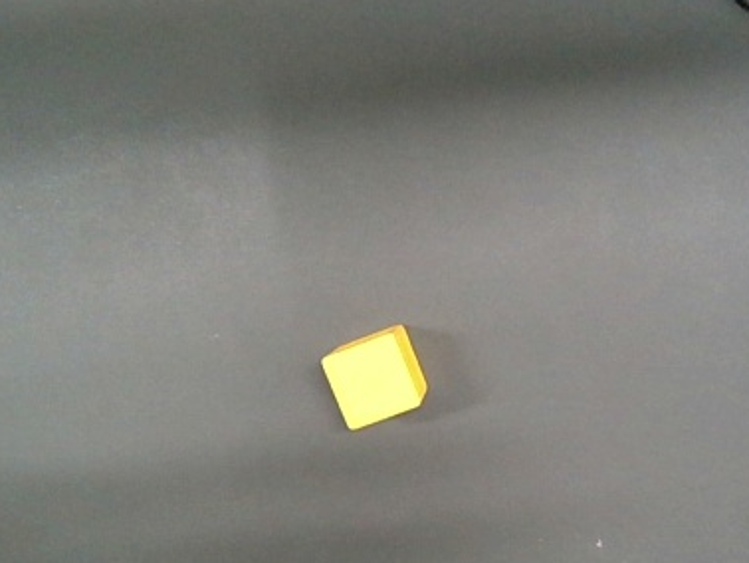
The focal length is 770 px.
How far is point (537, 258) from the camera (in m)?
0.520
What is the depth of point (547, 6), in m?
0.495
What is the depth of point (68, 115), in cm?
52.2
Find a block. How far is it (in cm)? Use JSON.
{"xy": [373, 377], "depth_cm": 48.9}
